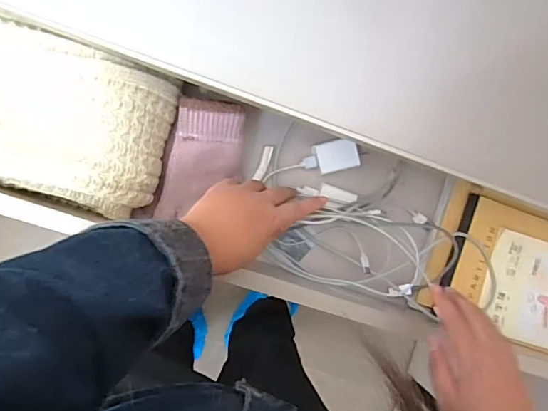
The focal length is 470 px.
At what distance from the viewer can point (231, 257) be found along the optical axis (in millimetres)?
403

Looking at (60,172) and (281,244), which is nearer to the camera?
(60,172)

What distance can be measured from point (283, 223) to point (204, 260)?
112 mm

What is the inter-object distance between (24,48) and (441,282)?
49.3cm

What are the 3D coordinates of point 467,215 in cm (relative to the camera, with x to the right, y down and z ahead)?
(22.9, 1.2, 55.2)

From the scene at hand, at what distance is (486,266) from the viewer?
0.55 meters

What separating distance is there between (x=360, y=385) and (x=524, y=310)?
0.77 m

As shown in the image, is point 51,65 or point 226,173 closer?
point 51,65

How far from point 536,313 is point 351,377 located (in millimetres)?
748

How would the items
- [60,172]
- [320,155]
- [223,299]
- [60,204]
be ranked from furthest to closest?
[223,299] > [320,155] > [60,204] > [60,172]

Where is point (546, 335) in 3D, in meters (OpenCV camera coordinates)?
(0.333, 0.159, 0.568)

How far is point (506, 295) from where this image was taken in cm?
55.6

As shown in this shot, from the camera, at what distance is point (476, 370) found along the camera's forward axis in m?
0.38

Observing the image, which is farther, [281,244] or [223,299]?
[223,299]

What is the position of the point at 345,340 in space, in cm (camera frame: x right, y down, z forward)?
(18.5, 35.1, 122.4)

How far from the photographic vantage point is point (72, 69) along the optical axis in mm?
427

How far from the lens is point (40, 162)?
1.376 ft

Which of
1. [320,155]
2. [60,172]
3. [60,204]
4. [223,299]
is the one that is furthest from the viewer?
[223,299]

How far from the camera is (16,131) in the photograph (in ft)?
1.38

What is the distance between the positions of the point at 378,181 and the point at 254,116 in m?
0.17

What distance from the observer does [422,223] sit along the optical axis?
0.56 m

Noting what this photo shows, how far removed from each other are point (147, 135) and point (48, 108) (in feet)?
0.28

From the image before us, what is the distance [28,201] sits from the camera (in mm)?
464
